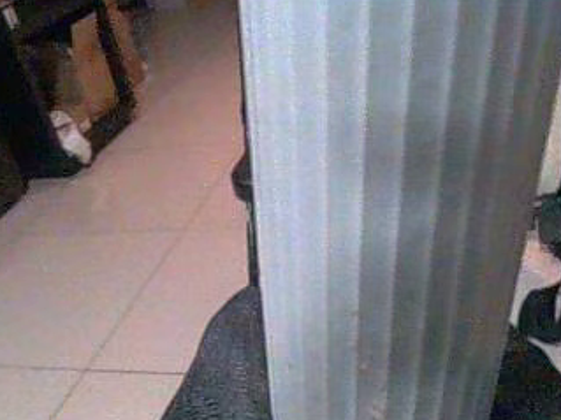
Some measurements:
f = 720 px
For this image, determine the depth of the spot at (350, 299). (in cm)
5.6

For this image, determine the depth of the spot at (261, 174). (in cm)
6.0

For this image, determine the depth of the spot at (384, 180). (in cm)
5.3

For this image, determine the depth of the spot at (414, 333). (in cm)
5.6

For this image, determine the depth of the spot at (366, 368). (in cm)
5.7

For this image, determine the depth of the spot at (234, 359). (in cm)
7.6

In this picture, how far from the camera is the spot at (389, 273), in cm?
5.5

